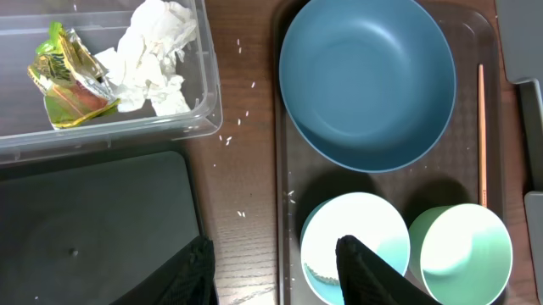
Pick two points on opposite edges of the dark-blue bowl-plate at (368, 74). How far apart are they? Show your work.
Actual size: about 19.5 cm
Opposite edges: (280, 85), (456, 85)
Size in pixels = 456 - 280 = 176 px
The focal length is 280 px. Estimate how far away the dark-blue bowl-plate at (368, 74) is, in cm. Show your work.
Distance from the camera = focal length * actual size / size in pixels = 280 * 19.5 / 176 = 31.0 cm
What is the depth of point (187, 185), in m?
0.296
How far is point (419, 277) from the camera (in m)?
0.299
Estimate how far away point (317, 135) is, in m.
0.317
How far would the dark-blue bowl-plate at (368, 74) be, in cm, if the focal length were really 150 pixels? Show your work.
Distance from the camera = focal length * actual size / size in pixels = 150 * 19.5 / 176 = 16.6 cm
